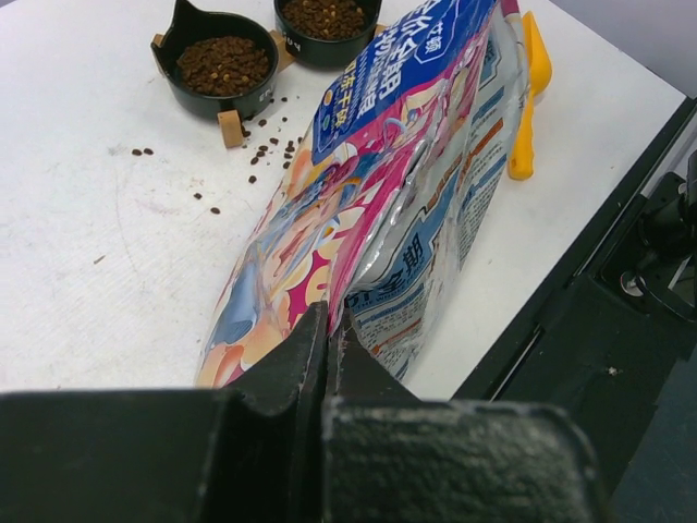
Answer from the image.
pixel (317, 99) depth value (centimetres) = 52.3
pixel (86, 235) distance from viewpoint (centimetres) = 43.1
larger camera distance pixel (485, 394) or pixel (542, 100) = pixel (542, 100)
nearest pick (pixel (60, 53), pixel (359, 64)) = pixel (359, 64)
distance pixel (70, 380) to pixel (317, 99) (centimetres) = 40.0
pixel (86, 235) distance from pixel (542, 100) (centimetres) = 57.5
